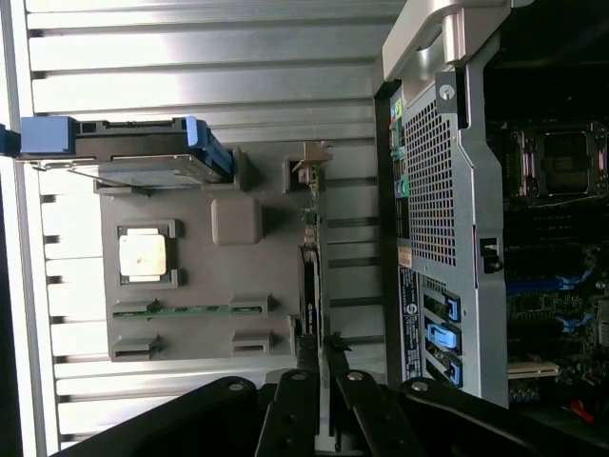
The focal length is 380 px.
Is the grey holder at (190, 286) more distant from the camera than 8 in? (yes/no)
yes
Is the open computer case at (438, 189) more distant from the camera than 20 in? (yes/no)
no
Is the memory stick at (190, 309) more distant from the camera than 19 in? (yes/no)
no
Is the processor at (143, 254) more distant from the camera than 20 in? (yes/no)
no
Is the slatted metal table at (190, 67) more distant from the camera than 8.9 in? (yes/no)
yes
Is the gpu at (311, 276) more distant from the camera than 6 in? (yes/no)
yes
